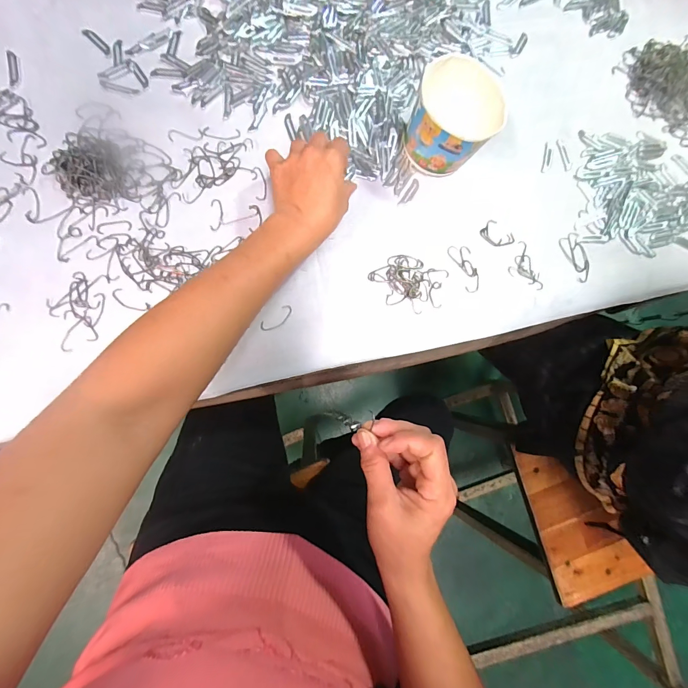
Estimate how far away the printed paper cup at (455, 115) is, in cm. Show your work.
Edge pixels: (450, 54), (450, 174)
True size ~ 13.1 cm
Size in pixels = 174 - 54 = 120 px
Focal length ~ 350 px
Depth = focal length * true size / size in pixels = 350 * 13.1 / 120 = 38.2 cm
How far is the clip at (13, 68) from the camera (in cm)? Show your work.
Edge pixels: (11, 51), (14, 87)
True size ~ 3.9 cm
Size in pixels = sqrt((14 - 11)**2 + (87 - 51)**2) = 36 px
Depth = focal length * true size / size in pixels = 350 * 3.9 / 36 = 37.9 cm
